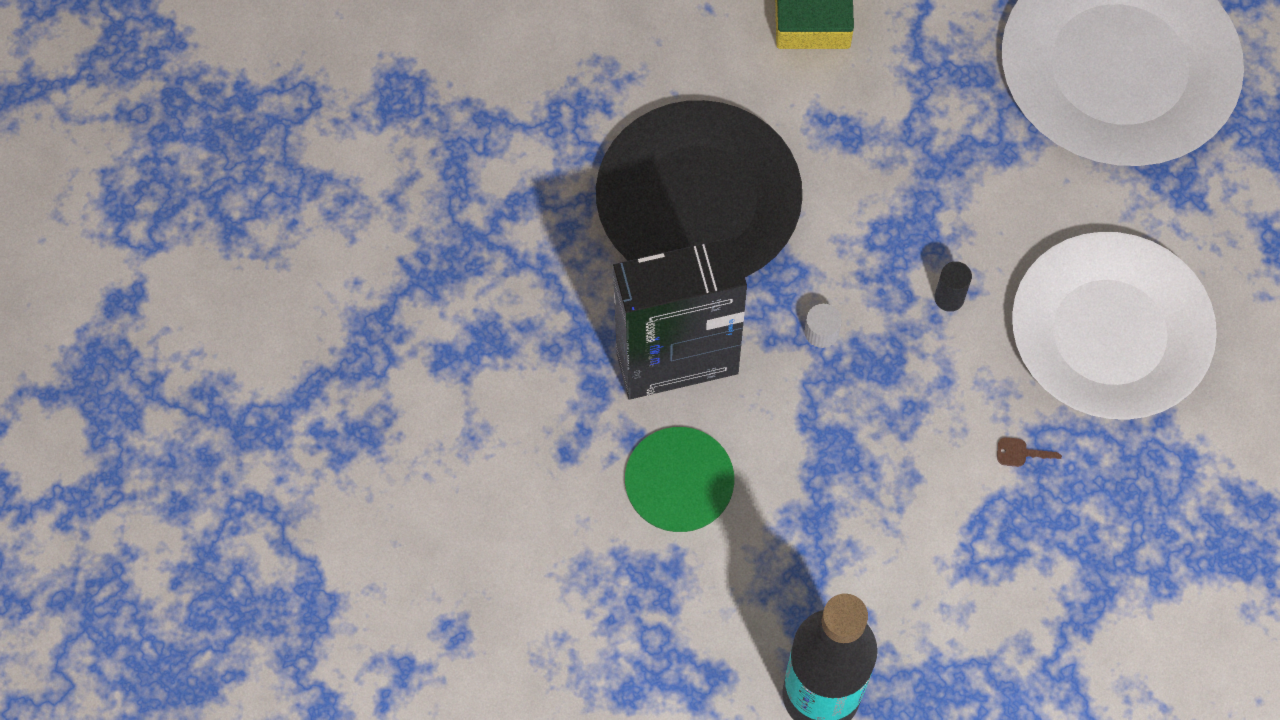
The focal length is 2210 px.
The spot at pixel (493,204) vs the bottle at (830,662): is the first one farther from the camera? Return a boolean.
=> true
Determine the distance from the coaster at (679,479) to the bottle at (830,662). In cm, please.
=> 27 cm
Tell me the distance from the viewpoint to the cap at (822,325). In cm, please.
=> 178 cm
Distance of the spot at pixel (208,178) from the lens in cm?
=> 186 cm
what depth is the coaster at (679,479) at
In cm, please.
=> 176 cm
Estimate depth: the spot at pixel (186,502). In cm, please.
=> 176 cm
